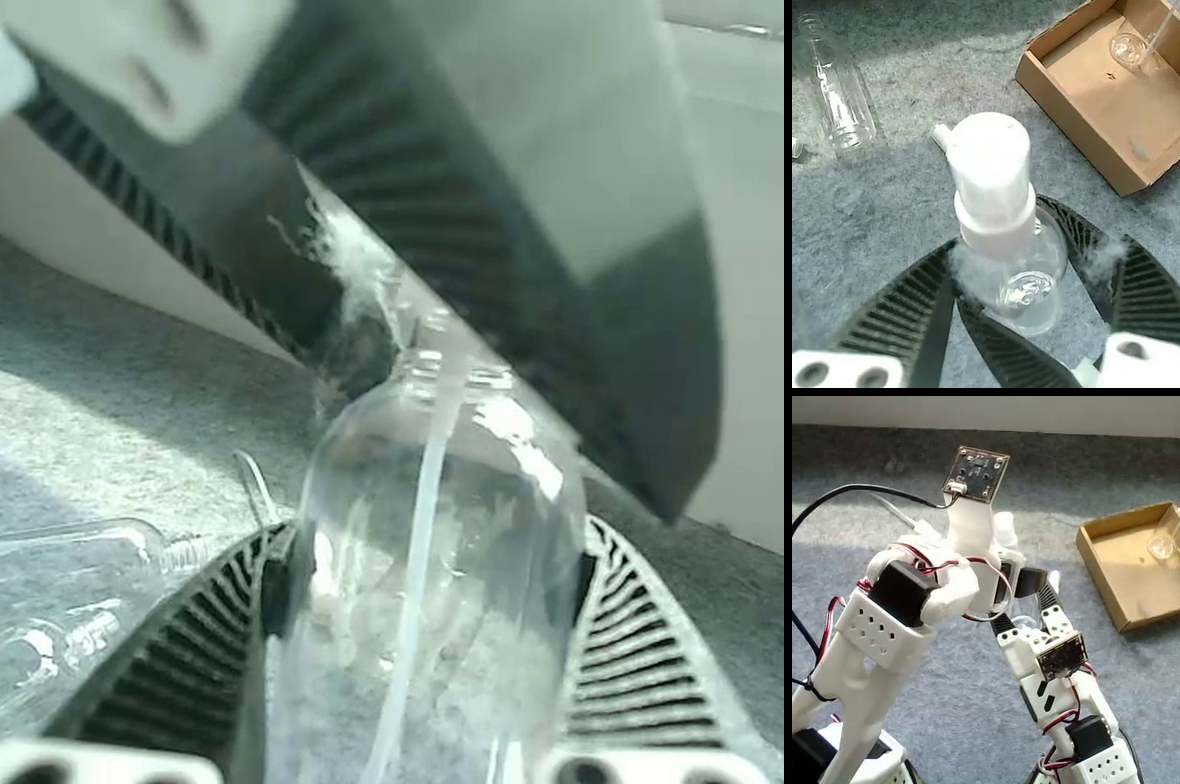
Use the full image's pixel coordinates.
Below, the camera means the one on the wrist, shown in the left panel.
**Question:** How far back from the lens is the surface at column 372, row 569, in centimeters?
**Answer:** The depth is 10.0 cm.

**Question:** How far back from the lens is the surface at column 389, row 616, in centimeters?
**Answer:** The depth is 9.8 cm.

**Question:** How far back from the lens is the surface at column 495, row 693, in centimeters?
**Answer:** The depth is 9.9 cm.

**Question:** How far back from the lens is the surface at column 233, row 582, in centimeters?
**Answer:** The depth is 10.5 cm.

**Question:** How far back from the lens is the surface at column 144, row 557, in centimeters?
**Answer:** The depth is 34.1 cm.

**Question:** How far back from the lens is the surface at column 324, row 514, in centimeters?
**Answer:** The depth is 10.6 cm.

